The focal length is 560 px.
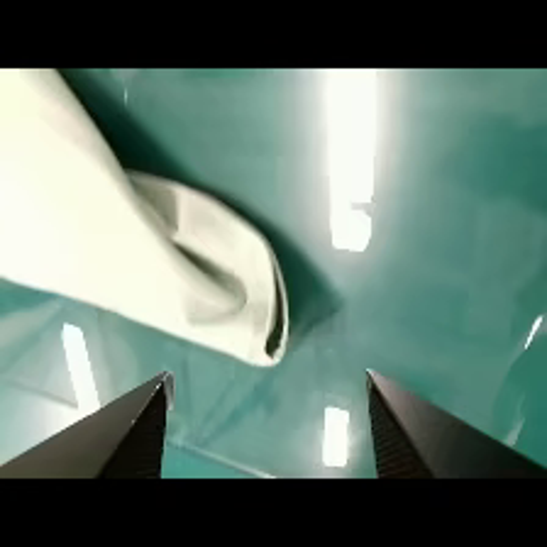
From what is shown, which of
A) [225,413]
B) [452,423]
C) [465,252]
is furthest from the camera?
[225,413]

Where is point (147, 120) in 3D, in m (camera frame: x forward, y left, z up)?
(0.295, 0.047, 0.096)

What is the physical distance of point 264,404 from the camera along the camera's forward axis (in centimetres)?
35.6

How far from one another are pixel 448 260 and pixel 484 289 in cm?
2.1

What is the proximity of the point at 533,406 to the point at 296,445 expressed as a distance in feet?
0.47

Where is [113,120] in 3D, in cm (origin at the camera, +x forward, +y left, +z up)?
(30.4, 6.7, 9.9)

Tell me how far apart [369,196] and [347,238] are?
0.079ft

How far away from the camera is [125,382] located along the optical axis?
41.4 cm

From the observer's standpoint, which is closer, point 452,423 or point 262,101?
point 452,423

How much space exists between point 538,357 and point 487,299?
0.04 metres

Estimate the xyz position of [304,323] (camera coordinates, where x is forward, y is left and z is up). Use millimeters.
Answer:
(311, -37, -11)

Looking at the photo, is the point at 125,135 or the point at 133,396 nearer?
the point at 133,396

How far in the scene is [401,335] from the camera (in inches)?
11.21

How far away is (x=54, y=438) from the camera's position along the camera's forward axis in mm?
122

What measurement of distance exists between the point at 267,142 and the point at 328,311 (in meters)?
0.09

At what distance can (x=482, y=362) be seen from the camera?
0.27m

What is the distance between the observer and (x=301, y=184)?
273 millimetres

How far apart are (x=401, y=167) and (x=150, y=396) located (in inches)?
6.37

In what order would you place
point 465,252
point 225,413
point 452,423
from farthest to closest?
point 225,413, point 465,252, point 452,423

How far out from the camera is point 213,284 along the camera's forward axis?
0.977 ft

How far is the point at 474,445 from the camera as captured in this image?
11.4 cm

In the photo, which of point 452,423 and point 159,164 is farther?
point 159,164

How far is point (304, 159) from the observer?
26.7cm
